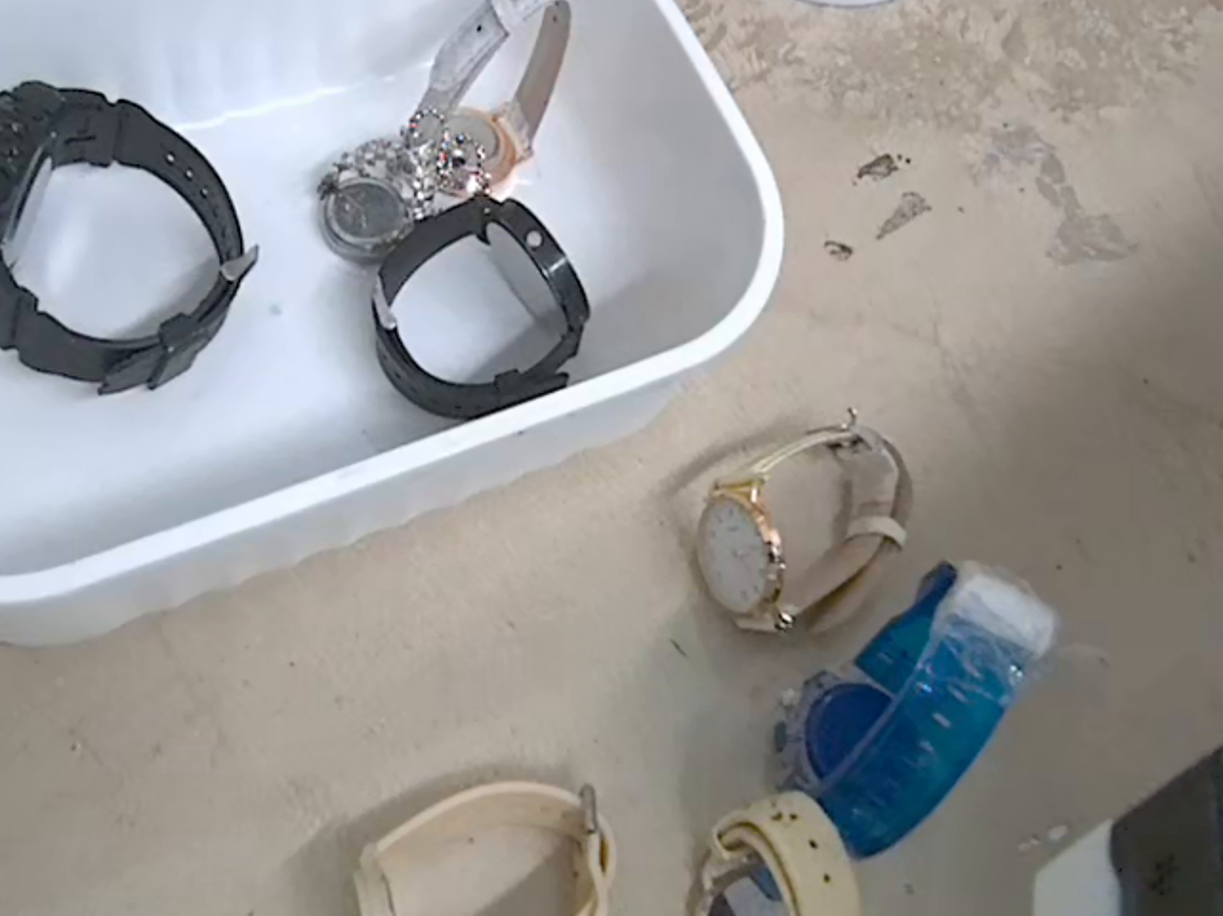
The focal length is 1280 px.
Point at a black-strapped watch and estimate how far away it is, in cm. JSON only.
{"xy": [39, 130], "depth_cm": 33.3}
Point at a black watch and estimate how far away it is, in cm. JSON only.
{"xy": [535, 266], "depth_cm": 35.7}
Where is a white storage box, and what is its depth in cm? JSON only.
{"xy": [39, 504], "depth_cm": 33.3}
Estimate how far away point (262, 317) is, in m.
0.365
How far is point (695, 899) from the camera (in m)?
0.309
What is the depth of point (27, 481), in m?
0.335
